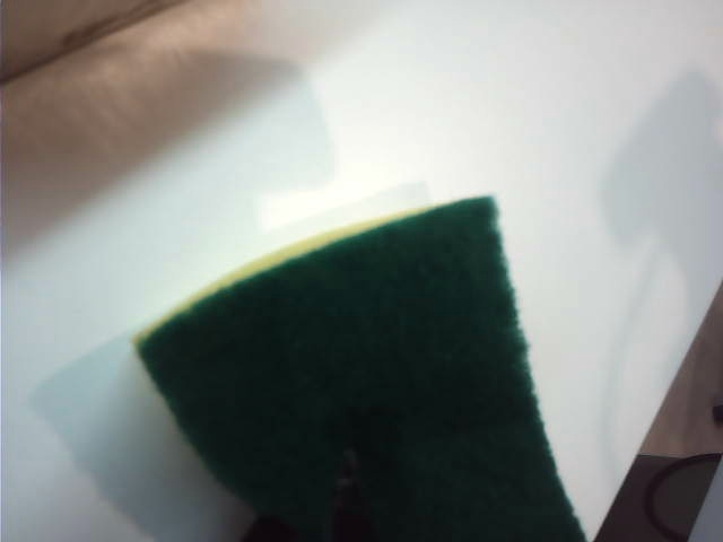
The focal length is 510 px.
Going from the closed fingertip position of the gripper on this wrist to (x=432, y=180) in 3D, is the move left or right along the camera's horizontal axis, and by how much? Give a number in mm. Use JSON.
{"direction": "right", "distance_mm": 25}

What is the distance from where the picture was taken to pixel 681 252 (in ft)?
0.599

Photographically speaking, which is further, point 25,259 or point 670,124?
point 670,124

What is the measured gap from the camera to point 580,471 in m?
0.147

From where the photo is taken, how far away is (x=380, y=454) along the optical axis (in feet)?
0.284

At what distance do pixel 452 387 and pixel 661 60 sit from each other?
0.168 meters

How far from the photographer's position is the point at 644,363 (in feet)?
0.545

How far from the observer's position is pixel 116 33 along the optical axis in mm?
99

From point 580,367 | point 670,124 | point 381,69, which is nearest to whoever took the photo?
point 381,69

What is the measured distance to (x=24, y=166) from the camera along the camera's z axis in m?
0.089

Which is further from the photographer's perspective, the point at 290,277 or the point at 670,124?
the point at 670,124

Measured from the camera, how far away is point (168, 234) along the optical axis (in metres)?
0.100

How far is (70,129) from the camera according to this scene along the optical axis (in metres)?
0.093

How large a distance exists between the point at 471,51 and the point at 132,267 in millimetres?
106

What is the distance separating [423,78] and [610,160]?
0.245 feet

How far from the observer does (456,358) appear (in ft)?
0.297

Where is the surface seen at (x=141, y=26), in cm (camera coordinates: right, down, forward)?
(-4.5, -4.8, 10.1)

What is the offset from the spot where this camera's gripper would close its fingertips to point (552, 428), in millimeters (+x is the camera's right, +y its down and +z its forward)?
(60, 6, 49)

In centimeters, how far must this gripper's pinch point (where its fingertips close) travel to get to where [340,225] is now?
5.4

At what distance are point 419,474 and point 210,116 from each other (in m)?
0.080

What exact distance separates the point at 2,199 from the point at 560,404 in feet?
0.458

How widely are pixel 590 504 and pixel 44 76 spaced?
6.61 inches

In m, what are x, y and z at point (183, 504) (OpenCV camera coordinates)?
(-0.035, 0.043, 0.096)

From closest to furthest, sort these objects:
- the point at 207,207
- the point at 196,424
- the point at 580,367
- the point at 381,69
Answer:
1. the point at 196,424
2. the point at 207,207
3. the point at 381,69
4. the point at 580,367

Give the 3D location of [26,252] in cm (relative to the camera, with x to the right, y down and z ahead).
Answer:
(-5.9, -0.3, 8.8)
